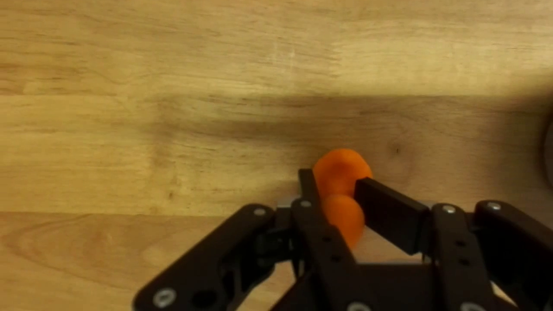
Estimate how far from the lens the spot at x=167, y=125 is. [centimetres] I'd estimate 19.3 centimetres.
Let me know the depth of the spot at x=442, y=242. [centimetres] Approximately 9.6 centimetres.
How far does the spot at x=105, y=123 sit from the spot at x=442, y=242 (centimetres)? About 19.0 centimetres, straight-line.
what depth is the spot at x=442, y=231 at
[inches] The spot at x=442, y=231 sits about 4.1 inches away.
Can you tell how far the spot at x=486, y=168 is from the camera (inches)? That's 7.3 inches.
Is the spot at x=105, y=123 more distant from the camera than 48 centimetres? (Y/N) N
